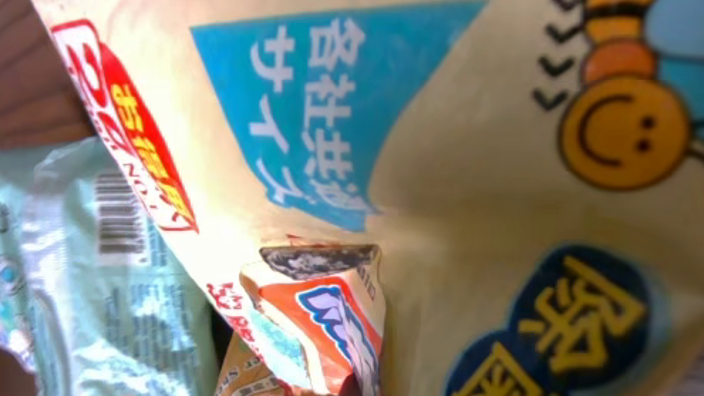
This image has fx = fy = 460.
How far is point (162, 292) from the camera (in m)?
0.134
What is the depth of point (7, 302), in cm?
16.1
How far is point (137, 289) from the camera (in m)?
0.133
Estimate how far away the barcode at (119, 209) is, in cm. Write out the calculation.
Physical size ≈ 2.6 cm
Endpoints: (118, 173), (123, 264)
Size in pixels = √((123 - 118)² + (264 - 173)²) = 91 px
Distance from the camera = focal length × physical size / size in pixels = 460 × 2.6 / 91 = 13.1 cm
